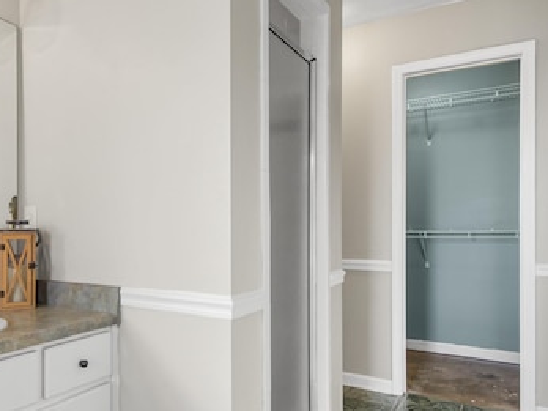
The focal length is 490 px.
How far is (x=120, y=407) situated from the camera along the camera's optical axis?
173 cm

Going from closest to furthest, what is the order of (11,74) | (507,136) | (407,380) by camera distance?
(11,74), (407,380), (507,136)

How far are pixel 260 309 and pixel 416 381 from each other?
2.38m

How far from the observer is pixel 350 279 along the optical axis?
11.8 feet

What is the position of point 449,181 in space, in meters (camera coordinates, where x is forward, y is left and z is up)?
(4.56, -1.51, 0.21)

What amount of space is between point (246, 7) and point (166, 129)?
1.66 ft

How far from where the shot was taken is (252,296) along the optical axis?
171cm

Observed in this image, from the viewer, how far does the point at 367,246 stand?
353cm

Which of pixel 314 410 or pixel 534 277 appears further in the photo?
pixel 534 277

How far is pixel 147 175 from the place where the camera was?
1.68 m

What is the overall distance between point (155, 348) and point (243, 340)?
1.05 ft

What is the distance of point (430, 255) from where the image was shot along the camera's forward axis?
4636mm

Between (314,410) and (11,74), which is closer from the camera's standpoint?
(11,74)

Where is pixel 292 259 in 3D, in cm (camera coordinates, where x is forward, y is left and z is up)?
(228, -7, -25)

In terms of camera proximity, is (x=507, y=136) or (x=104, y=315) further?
(x=507, y=136)

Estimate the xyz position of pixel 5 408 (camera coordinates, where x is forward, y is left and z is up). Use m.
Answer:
(1.30, 0.77, -0.59)

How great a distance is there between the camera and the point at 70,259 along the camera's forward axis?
5.98 feet

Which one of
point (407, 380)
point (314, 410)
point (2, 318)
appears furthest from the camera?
point (407, 380)

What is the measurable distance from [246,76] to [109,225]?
2.43ft

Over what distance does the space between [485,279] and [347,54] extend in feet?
7.48

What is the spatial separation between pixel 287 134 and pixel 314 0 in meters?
0.69

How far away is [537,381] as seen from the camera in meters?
3.10

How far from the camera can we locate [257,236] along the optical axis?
177cm
